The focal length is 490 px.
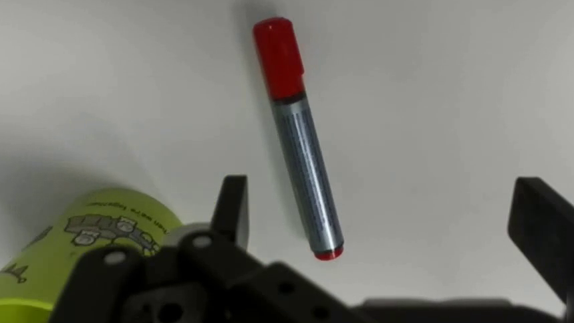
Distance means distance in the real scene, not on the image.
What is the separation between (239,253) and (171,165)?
16.5 cm

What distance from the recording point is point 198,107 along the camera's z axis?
0.253 metres

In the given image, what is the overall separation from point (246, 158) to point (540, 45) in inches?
6.11

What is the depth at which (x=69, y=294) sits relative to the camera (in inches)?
3.81

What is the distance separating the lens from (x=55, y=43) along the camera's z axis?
246 millimetres

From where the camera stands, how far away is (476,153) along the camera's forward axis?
25.1 centimetres

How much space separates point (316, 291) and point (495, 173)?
0.194m

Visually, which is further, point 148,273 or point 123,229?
point 123,229

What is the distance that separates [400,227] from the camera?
0.271 m

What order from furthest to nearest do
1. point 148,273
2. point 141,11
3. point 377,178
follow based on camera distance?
point 377,178 > point 141,11 > point 148,273

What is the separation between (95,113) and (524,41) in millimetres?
218

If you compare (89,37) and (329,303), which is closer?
(329,303)

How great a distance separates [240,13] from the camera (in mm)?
233

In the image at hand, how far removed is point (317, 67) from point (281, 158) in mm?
52

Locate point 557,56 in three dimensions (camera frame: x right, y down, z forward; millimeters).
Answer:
(129, -50, 230)

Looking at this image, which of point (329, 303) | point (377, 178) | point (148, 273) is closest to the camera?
point (329, 303)

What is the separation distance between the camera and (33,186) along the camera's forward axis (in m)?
0.279

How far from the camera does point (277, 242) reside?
0.920 ft

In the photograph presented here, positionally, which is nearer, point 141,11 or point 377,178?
point 141,11

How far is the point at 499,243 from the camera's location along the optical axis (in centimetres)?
27.0

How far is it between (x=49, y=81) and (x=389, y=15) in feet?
0.576

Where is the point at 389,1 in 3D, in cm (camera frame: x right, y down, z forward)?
(4.8, -7.5, 22.6)

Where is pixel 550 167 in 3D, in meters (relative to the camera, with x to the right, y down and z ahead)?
(0.135, 0.003, 0.251)
